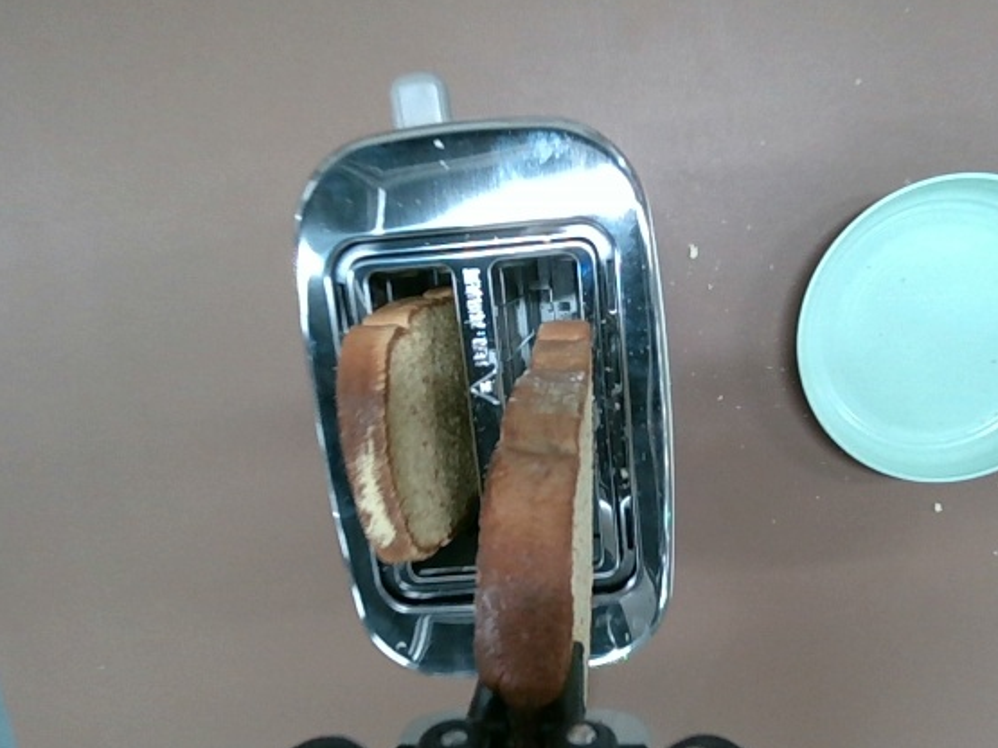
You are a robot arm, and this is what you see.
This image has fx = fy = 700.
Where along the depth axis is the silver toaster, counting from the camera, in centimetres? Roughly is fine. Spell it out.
twenty-eight centimetres
